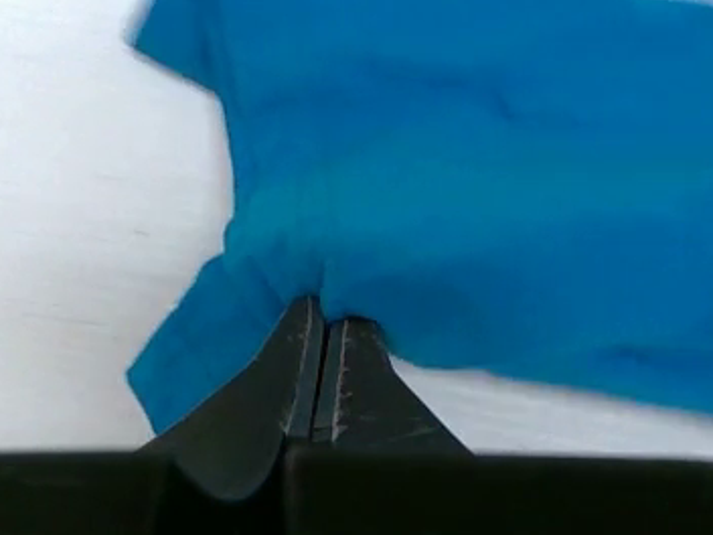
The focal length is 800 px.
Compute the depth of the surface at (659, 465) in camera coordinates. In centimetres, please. 3 cm
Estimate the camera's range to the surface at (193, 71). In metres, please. 0.23 m
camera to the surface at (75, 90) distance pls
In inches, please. 9 in
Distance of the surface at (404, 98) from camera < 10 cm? no
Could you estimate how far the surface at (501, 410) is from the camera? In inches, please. 10 in
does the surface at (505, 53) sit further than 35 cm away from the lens no
